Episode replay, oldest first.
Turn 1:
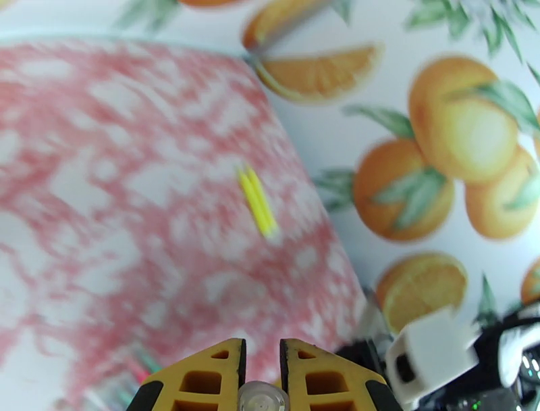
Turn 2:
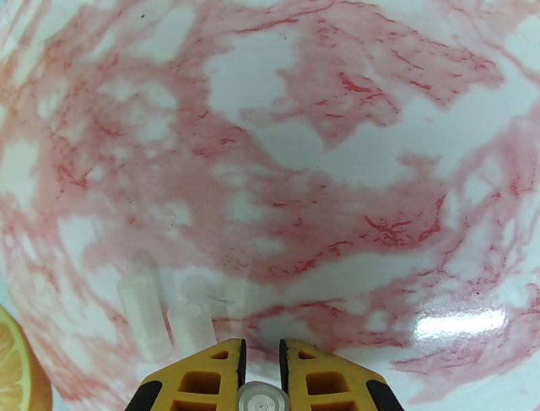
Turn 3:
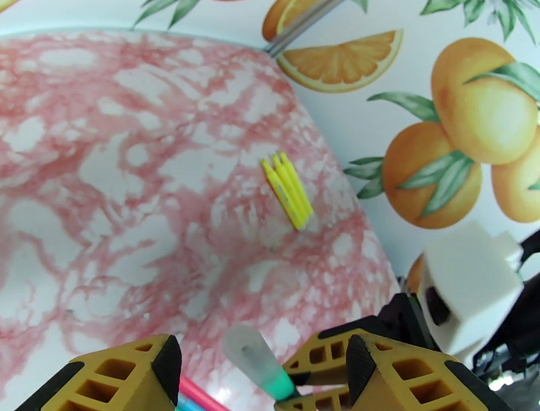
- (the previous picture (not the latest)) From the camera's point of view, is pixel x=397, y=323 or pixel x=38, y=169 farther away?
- Pixel x=38, y=169.
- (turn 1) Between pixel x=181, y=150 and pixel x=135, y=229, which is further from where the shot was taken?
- Pixel x=181, y=150.
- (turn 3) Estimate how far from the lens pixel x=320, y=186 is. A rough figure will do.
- 21 in.
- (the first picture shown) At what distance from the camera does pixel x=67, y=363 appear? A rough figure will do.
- 7 in.
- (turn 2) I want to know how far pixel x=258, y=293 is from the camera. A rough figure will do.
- 4 in.
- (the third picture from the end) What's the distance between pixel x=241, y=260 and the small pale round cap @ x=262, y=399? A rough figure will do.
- 14 in.
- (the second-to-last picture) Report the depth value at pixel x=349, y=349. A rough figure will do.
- 3 in.
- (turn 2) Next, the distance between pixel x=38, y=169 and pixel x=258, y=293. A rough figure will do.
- 5 in.
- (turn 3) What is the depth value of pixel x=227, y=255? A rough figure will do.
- 13 in.
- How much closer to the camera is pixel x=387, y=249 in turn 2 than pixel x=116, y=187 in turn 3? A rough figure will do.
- 7 in.
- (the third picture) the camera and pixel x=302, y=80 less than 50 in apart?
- Yes.
